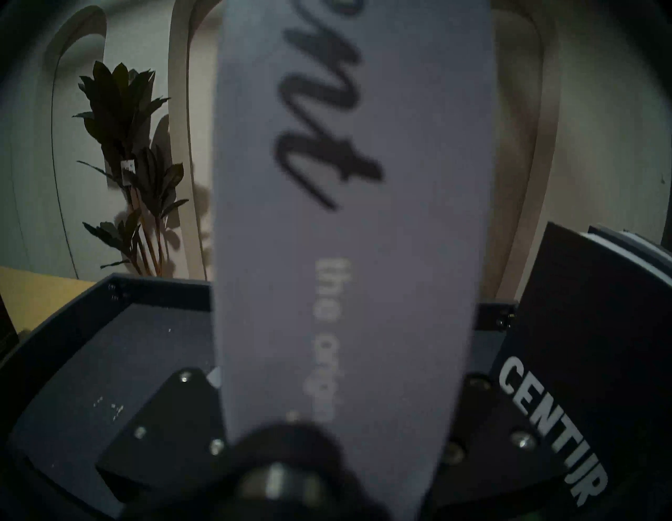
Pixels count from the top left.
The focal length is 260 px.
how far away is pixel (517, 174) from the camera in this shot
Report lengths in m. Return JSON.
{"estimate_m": 1.4}

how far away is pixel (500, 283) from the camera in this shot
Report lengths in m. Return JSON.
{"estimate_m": 1.7}

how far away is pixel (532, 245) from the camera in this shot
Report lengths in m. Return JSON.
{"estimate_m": 1.4}

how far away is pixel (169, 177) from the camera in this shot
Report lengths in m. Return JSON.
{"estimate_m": 1.3}

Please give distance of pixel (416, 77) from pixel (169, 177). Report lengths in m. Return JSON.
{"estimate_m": 1.5}

